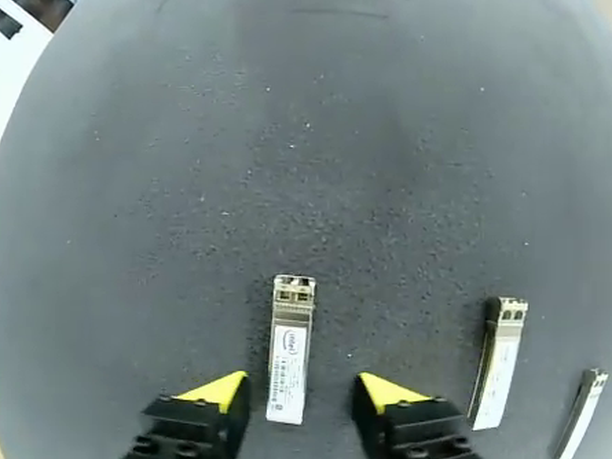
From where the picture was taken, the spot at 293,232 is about 4 inches away.
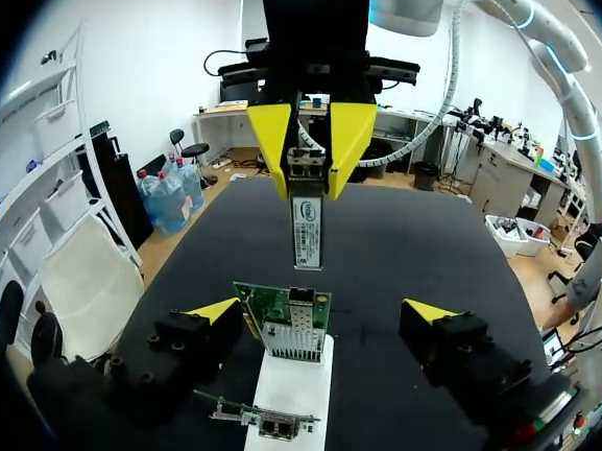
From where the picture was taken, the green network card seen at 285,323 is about 6 inches away.
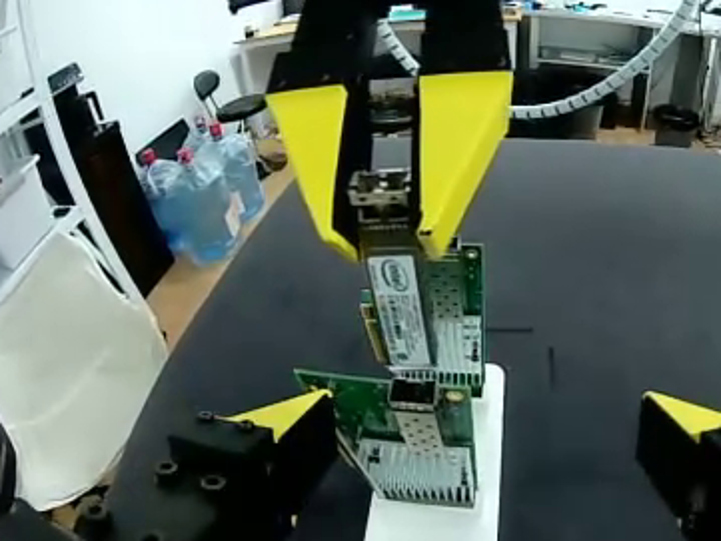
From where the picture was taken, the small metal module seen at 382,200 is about 4 inches away.
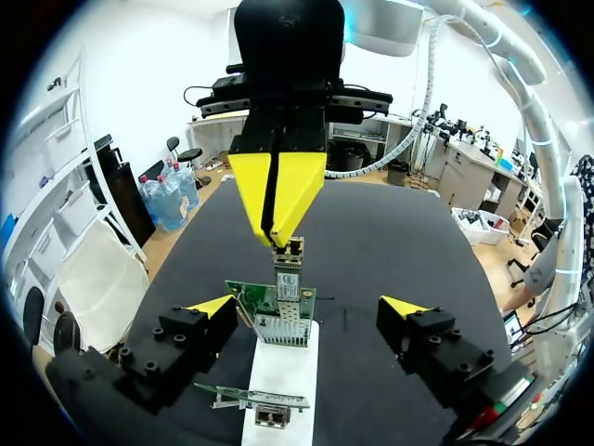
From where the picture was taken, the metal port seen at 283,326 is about 7 inches away.
